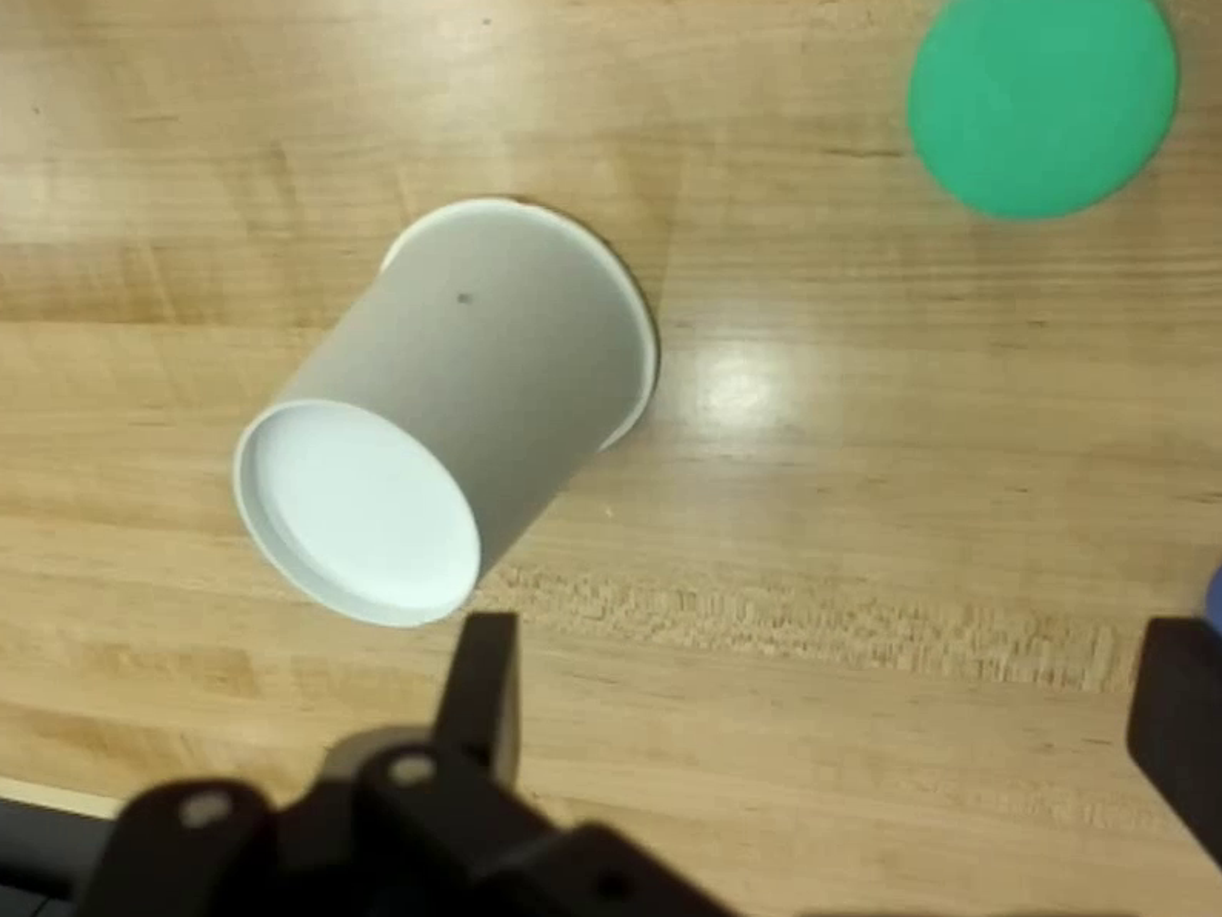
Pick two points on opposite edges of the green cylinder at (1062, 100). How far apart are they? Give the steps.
Physical size: about 3.7 cm
Edges: (905, 100), (1176, 100)
Size in pixels = 1176 - 905 = 271 px
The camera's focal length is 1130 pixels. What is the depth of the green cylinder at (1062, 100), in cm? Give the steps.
Depth = focal length * physical size / size in pixels = 1130 * 3.7 / 271 = 15.4 cm
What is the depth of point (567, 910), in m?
0.09
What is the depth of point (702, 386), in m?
0.29
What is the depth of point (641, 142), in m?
0.26
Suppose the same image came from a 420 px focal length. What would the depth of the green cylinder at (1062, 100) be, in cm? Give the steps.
Depth = focal length * physical size / size in pixels = 420 * 3.7 / 271 = 5.7 cm
